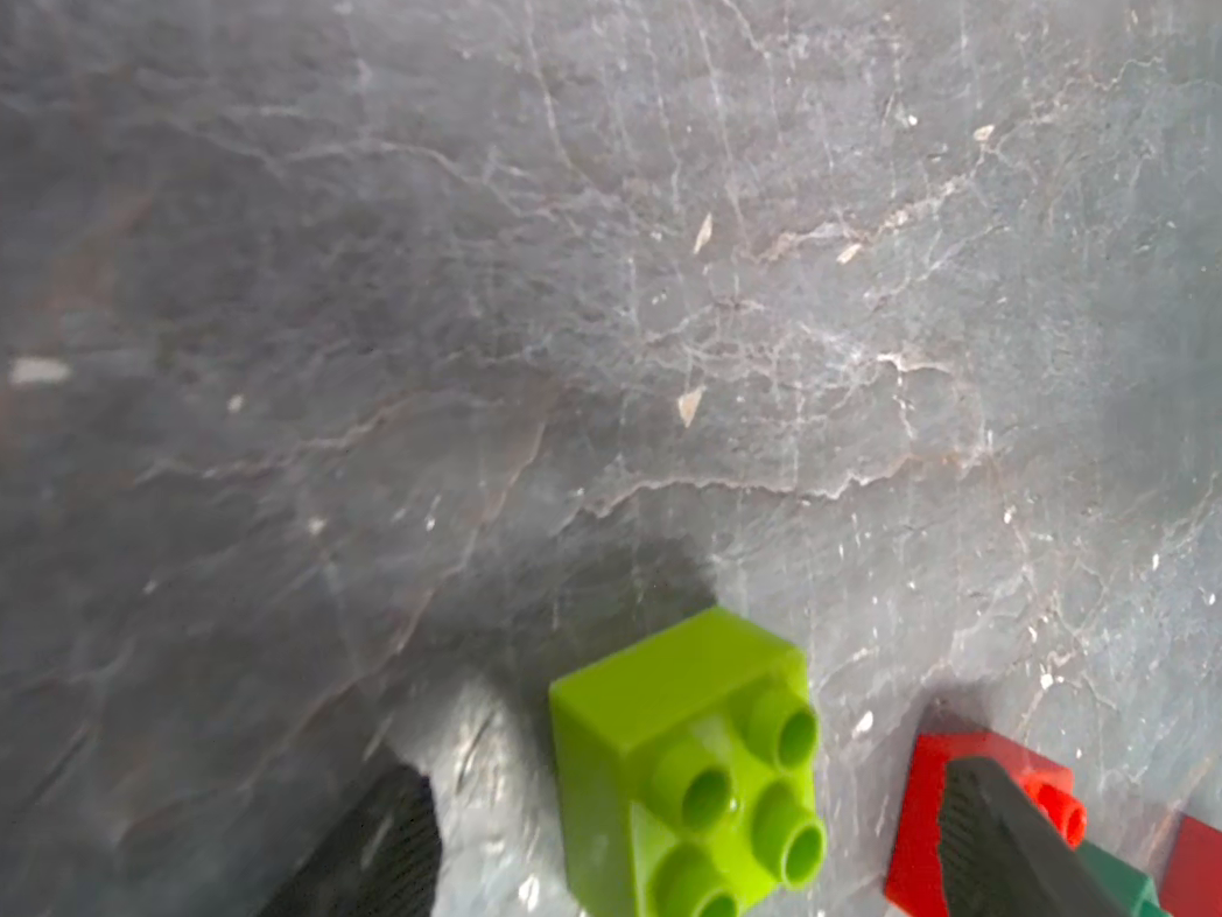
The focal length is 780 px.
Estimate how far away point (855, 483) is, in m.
0.146
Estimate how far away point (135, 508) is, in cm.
7.8
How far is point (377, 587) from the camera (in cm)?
9.3
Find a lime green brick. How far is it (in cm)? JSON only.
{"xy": [686, 729], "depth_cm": 9.9}
